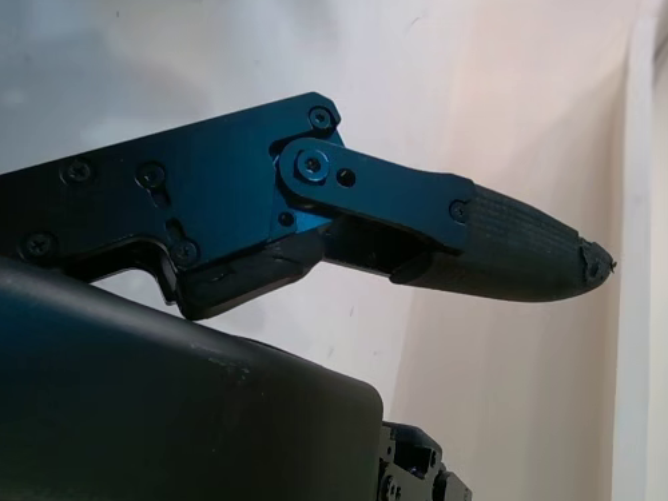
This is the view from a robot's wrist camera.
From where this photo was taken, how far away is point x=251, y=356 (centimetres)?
7.0 cm
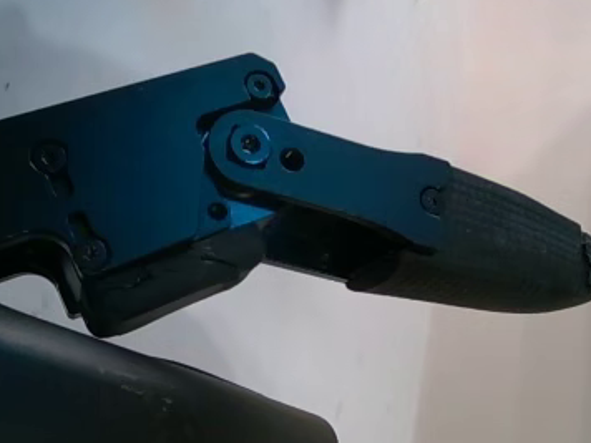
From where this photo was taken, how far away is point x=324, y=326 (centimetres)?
38.9 cm
